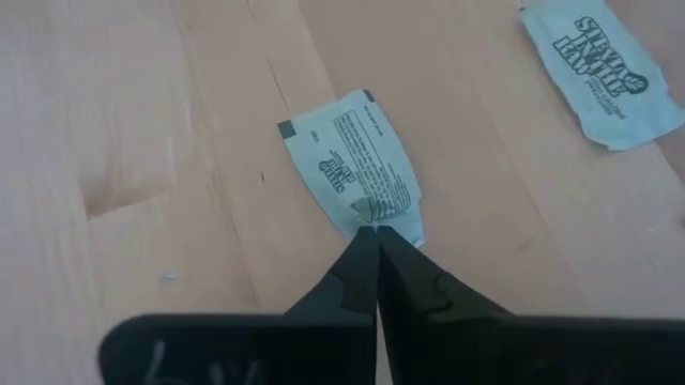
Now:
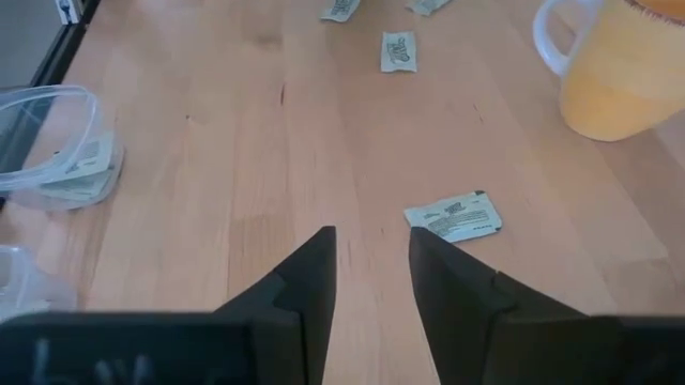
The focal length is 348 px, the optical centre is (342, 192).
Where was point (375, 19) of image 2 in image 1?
out of view
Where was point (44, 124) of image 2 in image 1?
out of view
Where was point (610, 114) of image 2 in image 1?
out of view
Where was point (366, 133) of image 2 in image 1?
out of view
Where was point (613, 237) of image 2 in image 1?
out of view
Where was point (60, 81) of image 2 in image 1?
out of view
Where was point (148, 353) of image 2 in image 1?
on the gripper
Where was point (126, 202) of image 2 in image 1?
out of view
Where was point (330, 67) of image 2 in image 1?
out of view
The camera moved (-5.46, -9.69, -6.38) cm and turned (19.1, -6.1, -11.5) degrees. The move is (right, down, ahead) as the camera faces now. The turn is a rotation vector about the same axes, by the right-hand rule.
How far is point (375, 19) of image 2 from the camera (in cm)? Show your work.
Match in image 1: out of view, so can't triangulate
Depth ≈ 37.4 cm
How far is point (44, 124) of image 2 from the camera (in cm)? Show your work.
Match in image 1: out of view, so can't triangulate
Depth ≈ 31.8 cm
